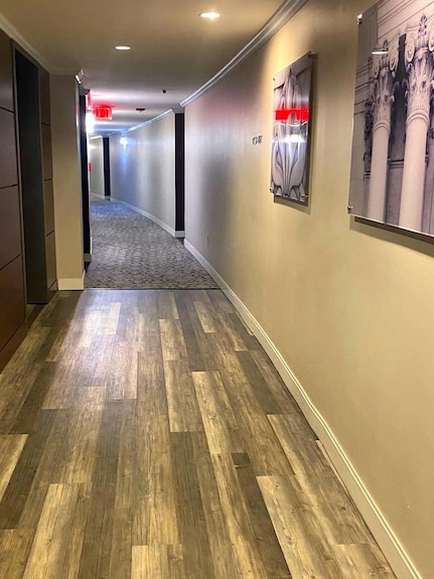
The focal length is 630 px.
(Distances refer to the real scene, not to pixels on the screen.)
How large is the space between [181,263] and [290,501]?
21.1ft

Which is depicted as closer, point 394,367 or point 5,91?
point 394,367

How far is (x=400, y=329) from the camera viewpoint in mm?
2234

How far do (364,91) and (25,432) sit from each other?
240 cm

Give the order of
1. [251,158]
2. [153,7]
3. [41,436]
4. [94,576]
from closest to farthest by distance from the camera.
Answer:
[94,576] < [41,436] < [153,7] < [251,158]

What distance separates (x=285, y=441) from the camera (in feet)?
10.9

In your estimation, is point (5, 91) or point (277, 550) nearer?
point (277, 550)

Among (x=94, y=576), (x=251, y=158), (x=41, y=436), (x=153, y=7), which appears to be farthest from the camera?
(x=251, y=158)

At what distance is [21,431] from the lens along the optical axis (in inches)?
132

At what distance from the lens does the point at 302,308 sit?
372 cm

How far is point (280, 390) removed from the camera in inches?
159

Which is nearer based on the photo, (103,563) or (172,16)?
(103,563)

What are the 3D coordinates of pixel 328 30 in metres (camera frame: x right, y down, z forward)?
(0.56, -1.31, 3.18)

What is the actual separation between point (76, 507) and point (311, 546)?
0.99m

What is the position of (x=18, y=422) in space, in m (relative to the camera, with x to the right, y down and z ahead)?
(-1.11, 0.74, 3.47)

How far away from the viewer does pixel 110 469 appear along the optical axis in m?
2.97

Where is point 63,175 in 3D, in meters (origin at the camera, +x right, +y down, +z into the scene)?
(-1.68, -1.25, 6.82)

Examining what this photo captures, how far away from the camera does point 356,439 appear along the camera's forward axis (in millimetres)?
2733

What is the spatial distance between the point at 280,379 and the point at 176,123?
758cm

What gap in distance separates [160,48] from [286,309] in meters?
2.66

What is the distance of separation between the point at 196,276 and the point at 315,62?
4.76 m

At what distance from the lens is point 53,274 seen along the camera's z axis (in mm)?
6797

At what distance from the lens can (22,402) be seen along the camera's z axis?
3.76m
